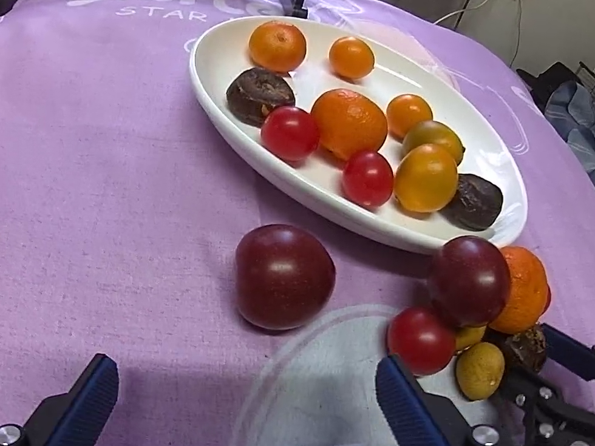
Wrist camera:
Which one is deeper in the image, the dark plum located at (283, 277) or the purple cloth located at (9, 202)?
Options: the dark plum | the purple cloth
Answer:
the purple cloth
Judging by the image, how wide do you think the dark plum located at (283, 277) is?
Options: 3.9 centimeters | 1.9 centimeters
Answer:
3.9 centimeters
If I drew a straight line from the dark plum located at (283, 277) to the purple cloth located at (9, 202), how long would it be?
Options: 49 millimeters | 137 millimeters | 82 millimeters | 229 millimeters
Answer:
137 millimeters
